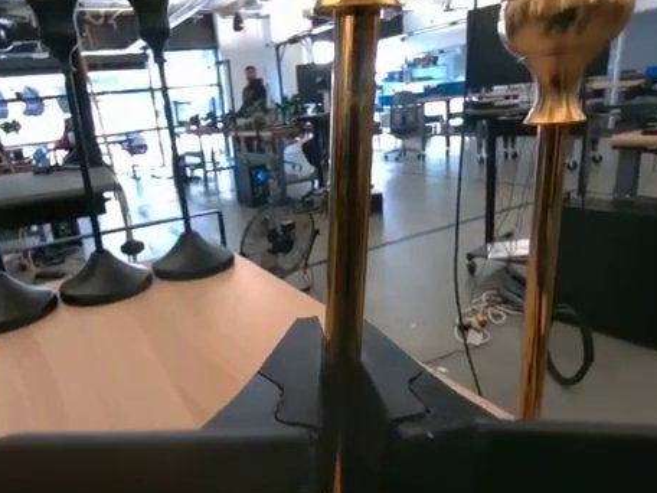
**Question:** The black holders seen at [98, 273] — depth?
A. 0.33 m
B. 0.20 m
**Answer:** A. 0.33 m

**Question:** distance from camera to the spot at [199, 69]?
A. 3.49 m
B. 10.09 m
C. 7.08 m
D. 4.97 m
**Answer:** D. 4.97 m

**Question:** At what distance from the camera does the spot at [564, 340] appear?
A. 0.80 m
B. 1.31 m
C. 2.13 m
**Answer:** C. 2.13 m

